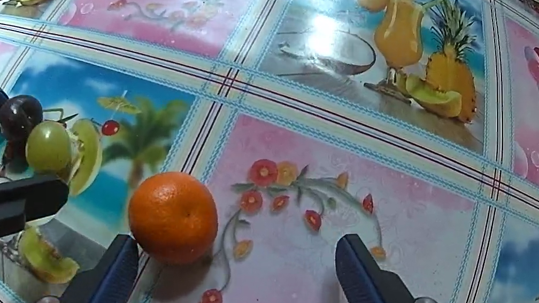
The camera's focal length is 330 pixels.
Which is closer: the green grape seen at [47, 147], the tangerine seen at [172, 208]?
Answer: tangerine
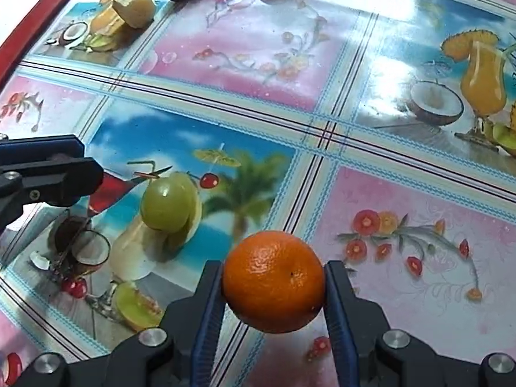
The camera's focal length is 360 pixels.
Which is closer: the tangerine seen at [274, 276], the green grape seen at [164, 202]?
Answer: tangerine
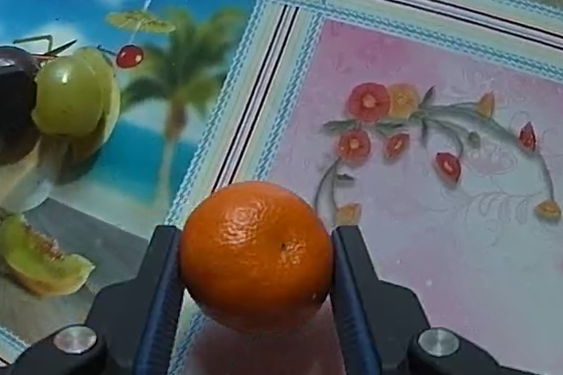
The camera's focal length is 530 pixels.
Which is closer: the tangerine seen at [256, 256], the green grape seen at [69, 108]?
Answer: tangerine
